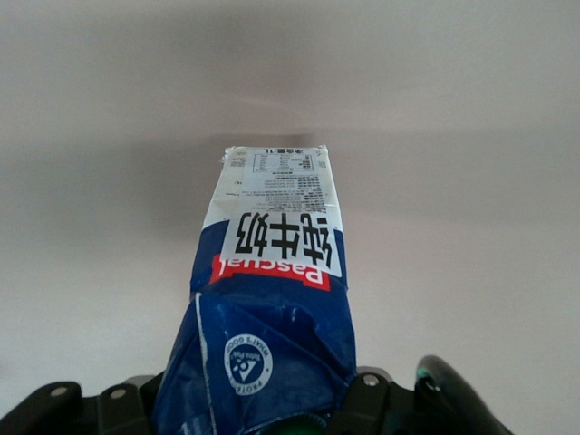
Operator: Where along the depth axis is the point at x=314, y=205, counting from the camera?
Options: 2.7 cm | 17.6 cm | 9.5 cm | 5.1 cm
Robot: 17.6 cm
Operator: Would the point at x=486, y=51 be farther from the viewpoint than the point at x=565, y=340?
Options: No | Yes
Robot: No
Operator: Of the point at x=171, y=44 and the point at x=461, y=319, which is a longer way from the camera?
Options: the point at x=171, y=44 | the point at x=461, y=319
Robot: the point at x=461, y=319
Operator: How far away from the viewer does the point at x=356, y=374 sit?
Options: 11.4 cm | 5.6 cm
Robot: 11.4 cm
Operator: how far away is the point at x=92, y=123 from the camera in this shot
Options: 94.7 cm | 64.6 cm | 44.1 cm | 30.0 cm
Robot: 30.0 cm
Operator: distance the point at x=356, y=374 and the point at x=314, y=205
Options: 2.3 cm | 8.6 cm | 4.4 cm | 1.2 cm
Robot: 8.6 cm
